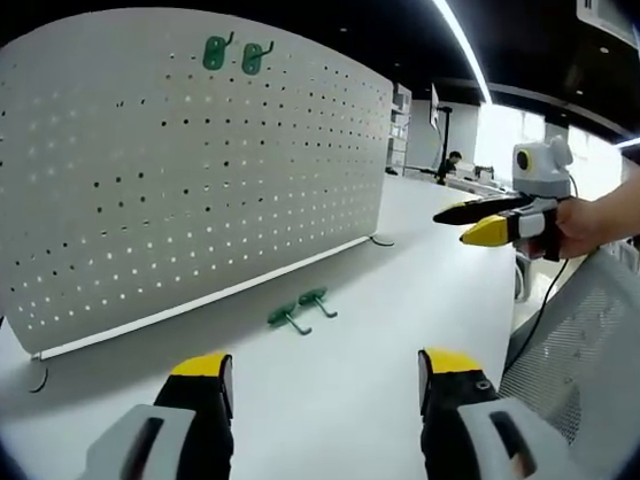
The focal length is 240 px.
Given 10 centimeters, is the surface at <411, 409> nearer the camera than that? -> Nope.
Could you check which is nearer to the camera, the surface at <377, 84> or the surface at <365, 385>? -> The surface at <365, 385>.
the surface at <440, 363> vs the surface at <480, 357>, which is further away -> The surface at <480, 357>.
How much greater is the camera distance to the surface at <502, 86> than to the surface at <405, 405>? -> 287.8 centimeters.
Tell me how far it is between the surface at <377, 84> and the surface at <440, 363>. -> 49.7 centimeters.
